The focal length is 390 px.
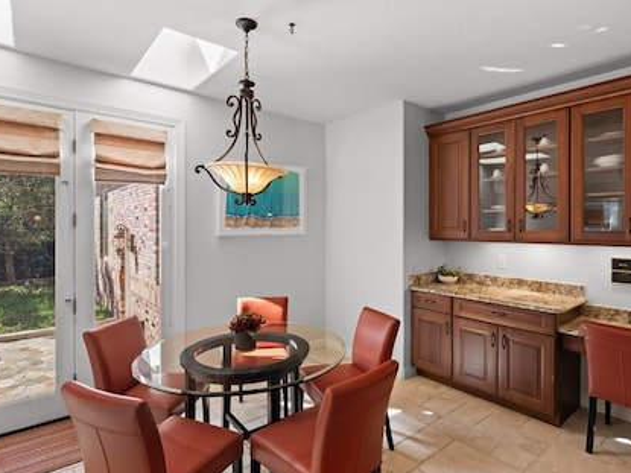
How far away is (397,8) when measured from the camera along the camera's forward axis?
2.13m

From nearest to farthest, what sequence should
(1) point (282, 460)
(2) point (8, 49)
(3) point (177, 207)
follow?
(1) point (282, 460) < (2) point (8, 49) < (3) point (177, 207)

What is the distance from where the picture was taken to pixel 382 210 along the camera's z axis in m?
3.92

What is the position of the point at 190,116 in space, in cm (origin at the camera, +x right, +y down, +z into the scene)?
(-111, -110, 365)

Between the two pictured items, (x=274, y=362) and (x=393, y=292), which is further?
(x=393, y=292)

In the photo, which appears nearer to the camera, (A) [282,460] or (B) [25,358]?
(A) [282,460]

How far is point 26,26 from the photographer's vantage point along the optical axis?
2519 millimetres

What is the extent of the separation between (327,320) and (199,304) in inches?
61.0

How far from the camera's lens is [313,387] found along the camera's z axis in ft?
8.36

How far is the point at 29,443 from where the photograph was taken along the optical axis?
2.85 m

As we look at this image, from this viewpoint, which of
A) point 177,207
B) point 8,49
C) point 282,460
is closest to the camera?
point 282,460

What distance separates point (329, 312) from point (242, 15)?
325cm

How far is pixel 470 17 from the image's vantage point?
219cm

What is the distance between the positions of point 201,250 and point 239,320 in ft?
5.01

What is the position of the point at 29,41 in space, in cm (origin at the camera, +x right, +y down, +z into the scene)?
(-187, -129, 273)

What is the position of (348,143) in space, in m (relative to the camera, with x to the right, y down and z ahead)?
(0.39, -1.03, 4.32)

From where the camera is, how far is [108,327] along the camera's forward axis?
253 cm

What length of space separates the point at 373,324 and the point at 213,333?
107 cm

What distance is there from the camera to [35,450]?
276 centimetres

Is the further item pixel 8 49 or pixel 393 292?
pixel 393 292

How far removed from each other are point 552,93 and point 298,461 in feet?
11.0

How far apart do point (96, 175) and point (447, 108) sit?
3265 mm

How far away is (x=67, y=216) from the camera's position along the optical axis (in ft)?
10.2
